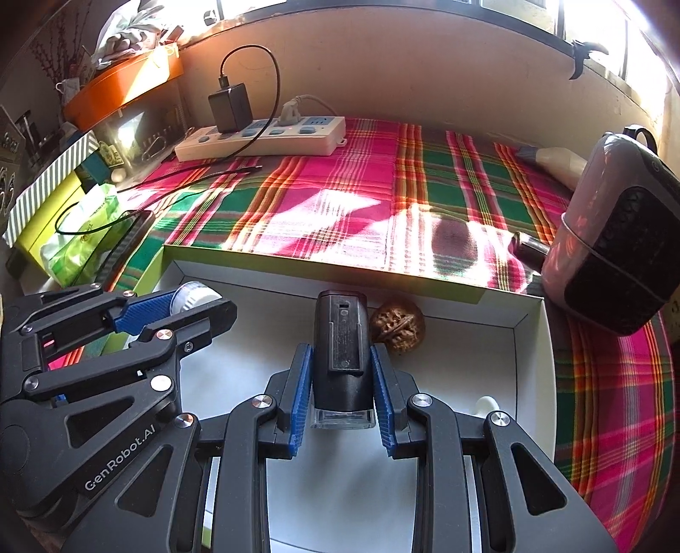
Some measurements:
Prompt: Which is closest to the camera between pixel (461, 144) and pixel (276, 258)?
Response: pixel (276, 258)

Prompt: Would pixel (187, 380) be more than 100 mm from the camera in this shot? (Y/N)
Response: Y

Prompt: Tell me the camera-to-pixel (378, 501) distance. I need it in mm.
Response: 92

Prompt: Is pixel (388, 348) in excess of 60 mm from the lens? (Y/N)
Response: Y

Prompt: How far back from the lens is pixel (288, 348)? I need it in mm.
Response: 141

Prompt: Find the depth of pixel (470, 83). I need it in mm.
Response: 255

